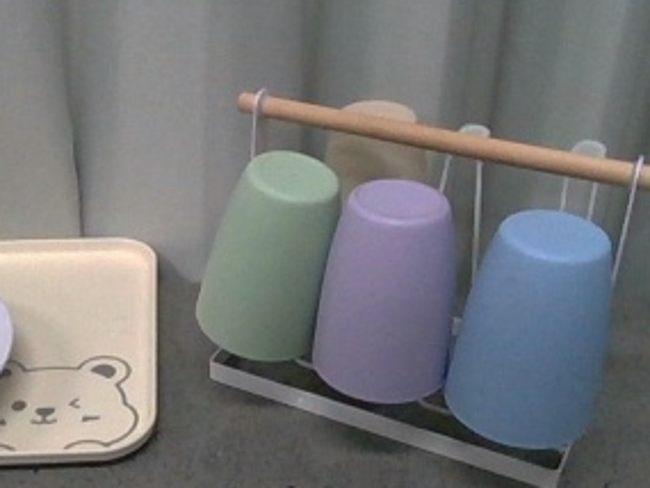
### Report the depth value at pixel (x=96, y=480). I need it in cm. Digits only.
51.2

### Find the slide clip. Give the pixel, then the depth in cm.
slide clip not found

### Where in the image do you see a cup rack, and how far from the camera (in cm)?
(x=484, y=147), 53.9cm

